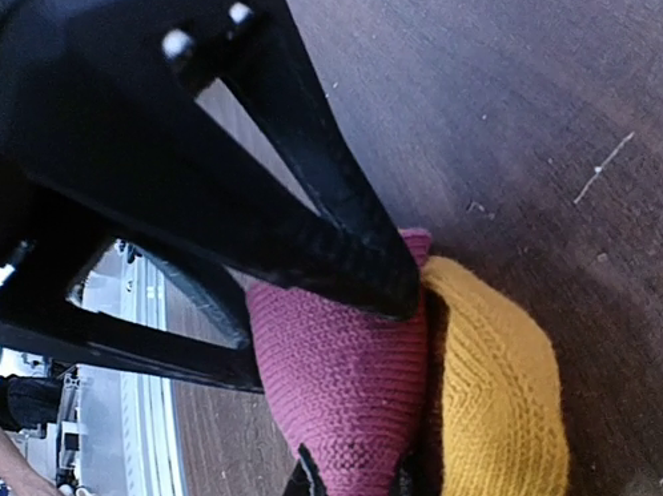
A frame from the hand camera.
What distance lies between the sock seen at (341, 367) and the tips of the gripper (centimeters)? Estimated at 3.0cm.
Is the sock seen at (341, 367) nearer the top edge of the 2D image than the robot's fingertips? Yes.
